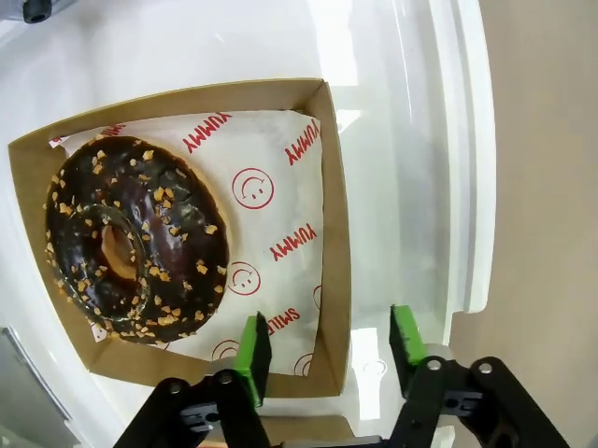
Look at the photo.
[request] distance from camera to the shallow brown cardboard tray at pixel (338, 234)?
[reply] 12.4 cm
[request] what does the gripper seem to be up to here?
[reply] reaching toward the food box
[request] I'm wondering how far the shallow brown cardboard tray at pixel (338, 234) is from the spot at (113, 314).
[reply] 9.9 cm
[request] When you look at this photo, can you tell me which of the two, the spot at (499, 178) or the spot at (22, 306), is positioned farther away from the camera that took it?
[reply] the spot at (22, 306)
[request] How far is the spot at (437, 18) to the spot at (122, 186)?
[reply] 12.8 cm
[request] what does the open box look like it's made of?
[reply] brown cardboard
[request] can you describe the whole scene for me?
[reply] a donut with dark glossy icing and light brown crumbly bits sits at the left side of an open brown box lined with white paper printed with red words and smiley faces. the box is on a shiny white surface, with a plain beige area off to the right. black gripper fingers with green parts reach in from the bottom.
